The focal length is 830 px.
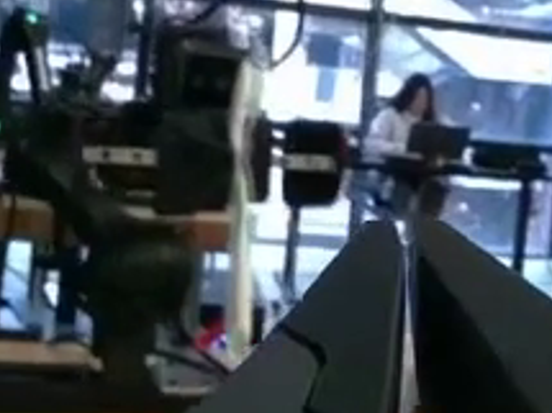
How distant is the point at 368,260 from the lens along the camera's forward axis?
3.63 inches

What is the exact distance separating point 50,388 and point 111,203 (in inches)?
6.18

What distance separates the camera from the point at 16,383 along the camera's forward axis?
0.71 meters

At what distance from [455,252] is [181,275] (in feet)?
2.16

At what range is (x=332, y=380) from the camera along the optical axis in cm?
6.7

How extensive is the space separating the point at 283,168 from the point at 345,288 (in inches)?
20.03

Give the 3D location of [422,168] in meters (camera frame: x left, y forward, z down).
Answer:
(-0.678, 3.824, -0.180)

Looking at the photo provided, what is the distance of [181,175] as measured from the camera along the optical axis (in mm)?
583

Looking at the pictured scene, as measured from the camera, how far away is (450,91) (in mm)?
4748

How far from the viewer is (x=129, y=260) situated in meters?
0.72

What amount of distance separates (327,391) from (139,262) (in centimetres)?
67.0

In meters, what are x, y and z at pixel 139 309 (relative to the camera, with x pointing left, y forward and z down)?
(0.113, 0.731, 0.085)

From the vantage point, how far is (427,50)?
4.70 metres

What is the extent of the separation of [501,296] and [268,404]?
3.0 cm

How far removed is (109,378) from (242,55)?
30.7cm

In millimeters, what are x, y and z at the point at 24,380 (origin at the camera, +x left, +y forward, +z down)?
(204, 718, 141)

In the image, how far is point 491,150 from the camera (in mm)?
4556

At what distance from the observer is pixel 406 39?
468.1 cm
